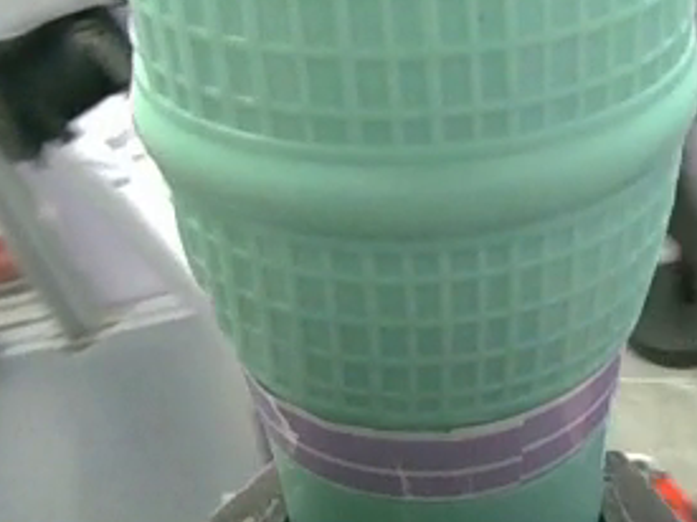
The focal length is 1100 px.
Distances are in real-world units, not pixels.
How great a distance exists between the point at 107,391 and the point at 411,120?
2.937 feet

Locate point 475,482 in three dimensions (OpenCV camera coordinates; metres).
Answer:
(0.010, 0.018, 0.088)

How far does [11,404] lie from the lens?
3.125 ft

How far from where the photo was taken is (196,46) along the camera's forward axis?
0.216ft

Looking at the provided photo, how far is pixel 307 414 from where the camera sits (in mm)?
85

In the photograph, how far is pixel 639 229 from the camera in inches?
2.95

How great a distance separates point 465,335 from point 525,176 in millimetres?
14

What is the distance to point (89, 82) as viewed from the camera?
25.40 inches

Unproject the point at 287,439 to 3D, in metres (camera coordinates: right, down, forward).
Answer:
(-0.005, 0.015, 0.093)

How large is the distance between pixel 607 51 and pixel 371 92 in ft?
0.046

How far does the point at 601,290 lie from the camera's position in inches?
3.00

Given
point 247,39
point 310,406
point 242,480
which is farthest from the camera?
point 242,480

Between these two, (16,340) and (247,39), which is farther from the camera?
(16,340)

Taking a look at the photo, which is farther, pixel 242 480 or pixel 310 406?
pixel 242 480

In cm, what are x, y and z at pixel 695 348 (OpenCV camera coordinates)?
(25.1, 6.3, 76.8)

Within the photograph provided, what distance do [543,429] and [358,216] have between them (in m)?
0.028

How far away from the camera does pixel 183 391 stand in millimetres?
901

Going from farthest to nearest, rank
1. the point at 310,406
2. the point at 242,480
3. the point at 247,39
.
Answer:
the point at 242,480 > the point at 310,406 > the point at 247,39

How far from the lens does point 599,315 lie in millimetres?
78

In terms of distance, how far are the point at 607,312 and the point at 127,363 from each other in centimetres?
89.7

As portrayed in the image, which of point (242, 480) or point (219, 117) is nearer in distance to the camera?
point (219, 117)

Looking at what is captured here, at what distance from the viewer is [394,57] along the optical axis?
0.201 feet

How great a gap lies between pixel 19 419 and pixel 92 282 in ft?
0.419
